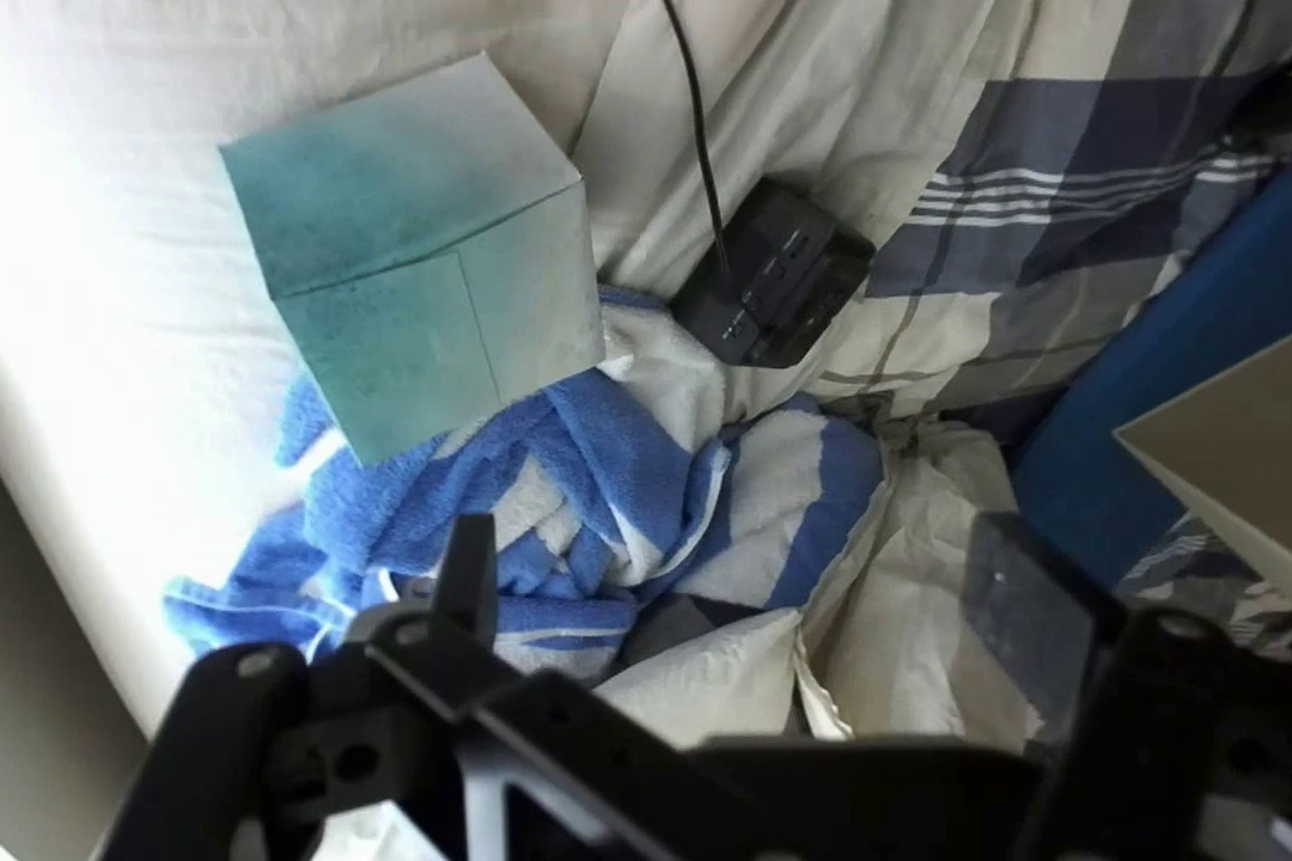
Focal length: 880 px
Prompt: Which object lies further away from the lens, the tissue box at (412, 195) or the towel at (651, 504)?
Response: the towel

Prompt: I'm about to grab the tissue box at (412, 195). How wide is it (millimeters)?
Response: 119 millimetres

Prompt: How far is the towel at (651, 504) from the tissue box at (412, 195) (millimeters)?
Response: 308 millimetres

